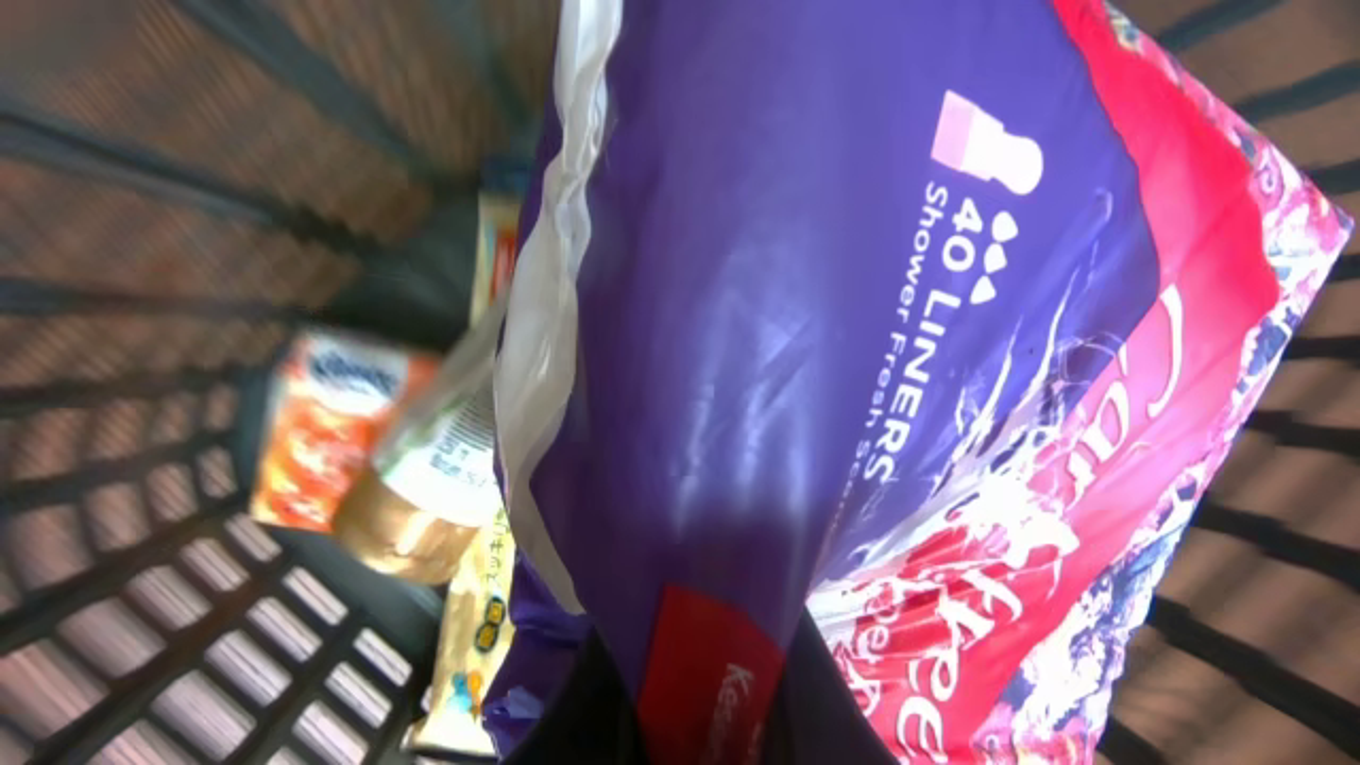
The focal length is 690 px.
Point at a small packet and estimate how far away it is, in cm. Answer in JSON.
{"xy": [474, 630], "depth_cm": 26.0}
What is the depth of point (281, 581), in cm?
25.7
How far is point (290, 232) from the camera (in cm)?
20.4
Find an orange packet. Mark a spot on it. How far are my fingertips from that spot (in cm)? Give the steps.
Where the fingertips would meet: pixel (677, 628), depth ≈ 9.5 cm
Orange packet: pixel (347, 379), depth ≈ 25.5 cm
Forward = object depth - fingertip depth = 25.5 - 9.5 = 16.0 cm
Right of the fingertips ≈ -12.4 cm
Down from the fingertips ≈ -3.6 cm
Straight-line distance = √(forward² + right² + down²) = √(16.0² + (-12.4)² + (-3.6)²) = 20.6 cm
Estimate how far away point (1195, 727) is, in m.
0.172
